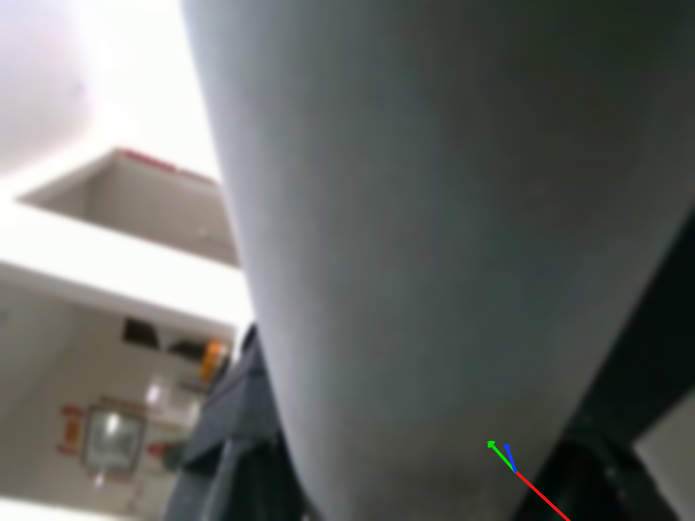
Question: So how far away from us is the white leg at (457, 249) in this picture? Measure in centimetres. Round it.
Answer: Around 6 cm.

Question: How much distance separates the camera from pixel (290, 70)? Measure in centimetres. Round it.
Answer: 6 cm or so.

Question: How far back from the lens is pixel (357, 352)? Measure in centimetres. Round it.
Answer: It's about 7 cm away.

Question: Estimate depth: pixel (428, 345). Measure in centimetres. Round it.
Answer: Its depth is about 7 cm.

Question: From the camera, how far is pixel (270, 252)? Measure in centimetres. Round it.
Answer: Its depth is about 7 cm.

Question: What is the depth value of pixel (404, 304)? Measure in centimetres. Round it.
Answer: It's 7 cm away.

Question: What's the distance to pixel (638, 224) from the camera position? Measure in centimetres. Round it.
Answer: That's 6 cm.

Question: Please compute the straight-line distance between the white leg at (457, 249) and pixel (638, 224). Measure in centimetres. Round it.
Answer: About 3 cm apart.

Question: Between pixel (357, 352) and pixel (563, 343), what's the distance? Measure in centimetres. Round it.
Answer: The distance is about 3 cm.

